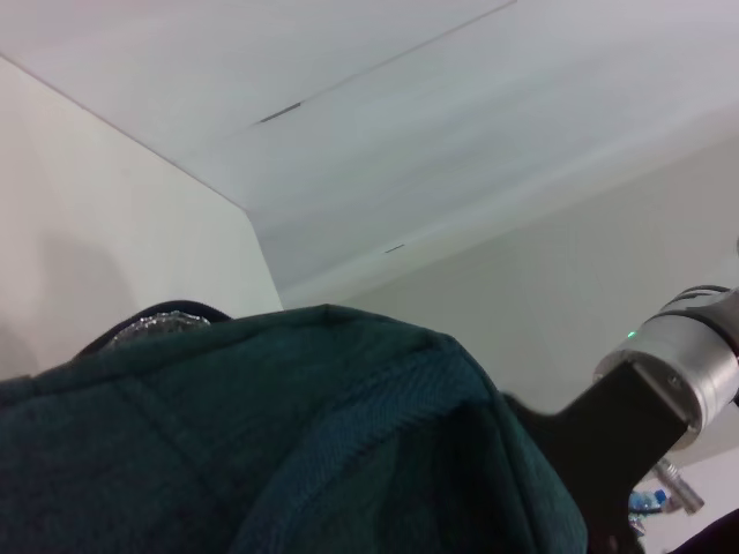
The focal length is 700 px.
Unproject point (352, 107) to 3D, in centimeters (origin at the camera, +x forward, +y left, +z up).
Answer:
(73.1, 1.0, 17.9)

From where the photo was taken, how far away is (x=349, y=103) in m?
0.72

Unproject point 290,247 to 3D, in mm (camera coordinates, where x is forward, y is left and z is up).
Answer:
(1150, 118, 54)

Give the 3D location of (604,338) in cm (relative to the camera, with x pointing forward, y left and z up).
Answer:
(152.7, -52.2, -12.6)

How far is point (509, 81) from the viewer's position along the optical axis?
78.3 cm

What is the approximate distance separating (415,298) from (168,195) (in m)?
0.97

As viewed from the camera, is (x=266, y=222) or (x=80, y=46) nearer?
(x=80, y=46)

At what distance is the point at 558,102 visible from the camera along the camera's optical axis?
0.89 m

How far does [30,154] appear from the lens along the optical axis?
47.8 centimetres

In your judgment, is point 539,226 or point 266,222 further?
point 539,226

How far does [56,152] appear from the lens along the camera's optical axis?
1.684 ft

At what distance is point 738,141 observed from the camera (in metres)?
1.44

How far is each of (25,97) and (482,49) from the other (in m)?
0.41

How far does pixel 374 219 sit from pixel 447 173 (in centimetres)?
16.8

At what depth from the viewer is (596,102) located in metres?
0.93

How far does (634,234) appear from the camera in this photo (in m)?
1.51

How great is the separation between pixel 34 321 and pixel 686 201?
4.586 feet

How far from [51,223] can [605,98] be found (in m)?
0.73

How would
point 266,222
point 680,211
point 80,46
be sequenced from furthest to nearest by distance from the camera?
point 680,211
point 266,222
point 80,46

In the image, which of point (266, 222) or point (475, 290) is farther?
point (475, 290)

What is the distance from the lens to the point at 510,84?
0.79 m

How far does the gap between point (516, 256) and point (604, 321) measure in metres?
0.23

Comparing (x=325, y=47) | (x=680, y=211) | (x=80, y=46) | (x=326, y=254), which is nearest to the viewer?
(x=80, y=46)
